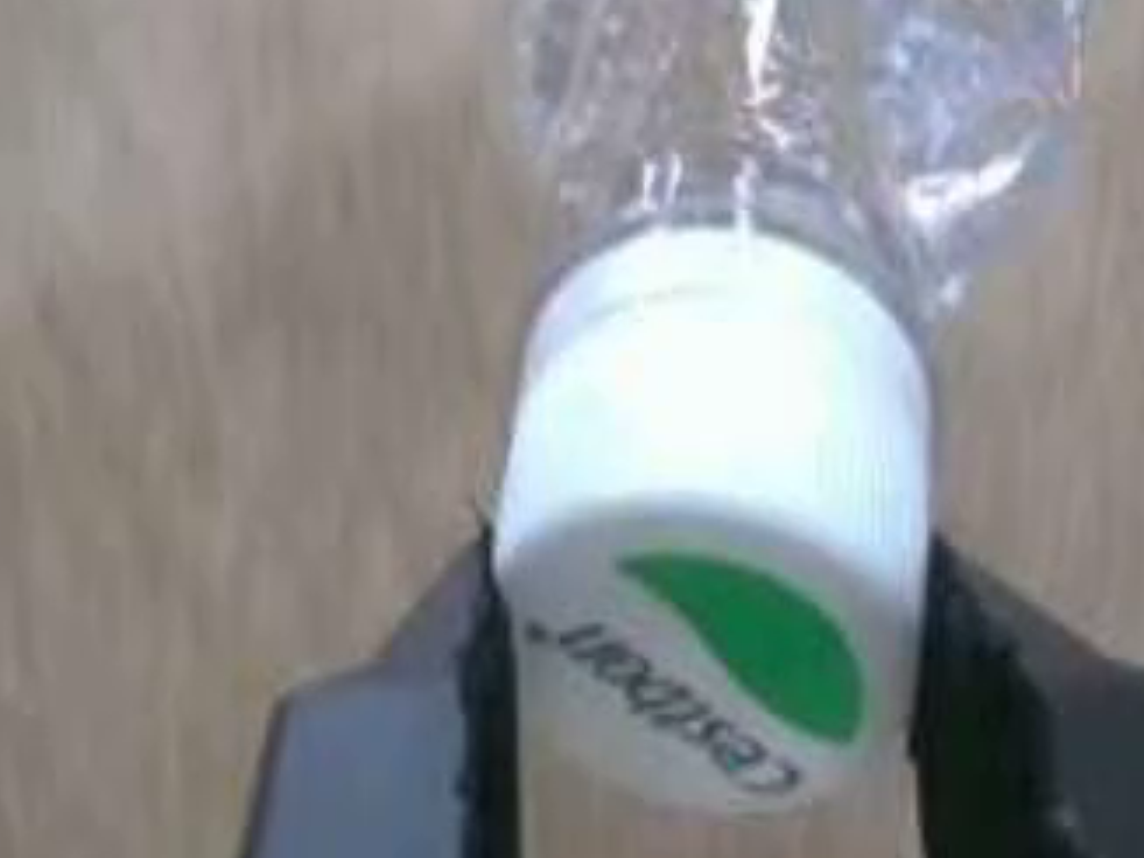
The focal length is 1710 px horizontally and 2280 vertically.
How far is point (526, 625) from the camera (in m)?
0.121
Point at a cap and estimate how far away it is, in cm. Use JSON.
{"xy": [718, 481], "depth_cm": 11.3}
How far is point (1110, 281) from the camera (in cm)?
28.8
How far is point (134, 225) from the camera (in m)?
0.267
